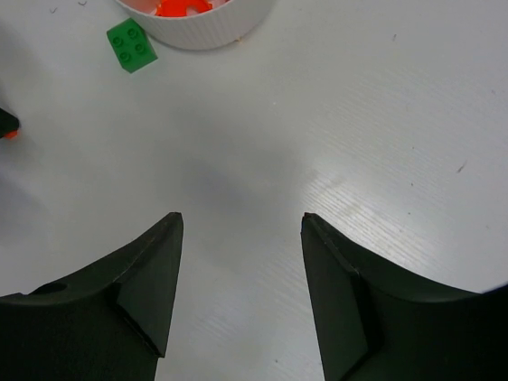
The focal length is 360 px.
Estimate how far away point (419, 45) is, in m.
0.323
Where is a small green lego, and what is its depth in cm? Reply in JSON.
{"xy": [127, 38], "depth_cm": 33.1}
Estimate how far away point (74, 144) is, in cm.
35.2
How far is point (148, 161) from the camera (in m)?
0.345
